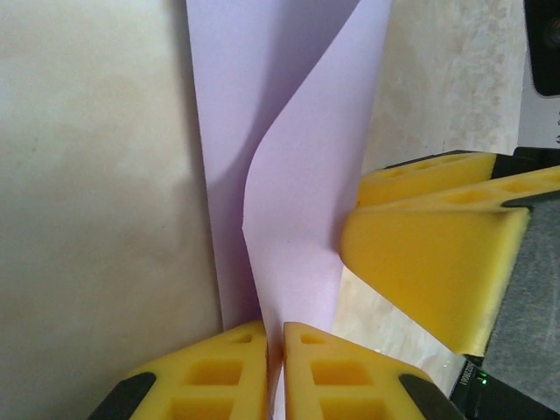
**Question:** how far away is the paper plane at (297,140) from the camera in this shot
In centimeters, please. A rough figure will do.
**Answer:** 9 cm

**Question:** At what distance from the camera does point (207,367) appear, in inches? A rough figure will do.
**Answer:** 3 in

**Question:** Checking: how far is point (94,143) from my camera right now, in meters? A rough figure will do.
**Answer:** 0.06 m

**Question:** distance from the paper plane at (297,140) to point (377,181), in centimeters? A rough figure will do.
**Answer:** 5 cm

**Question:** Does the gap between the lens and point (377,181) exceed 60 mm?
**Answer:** yes

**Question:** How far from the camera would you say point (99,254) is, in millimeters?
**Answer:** 65 mm

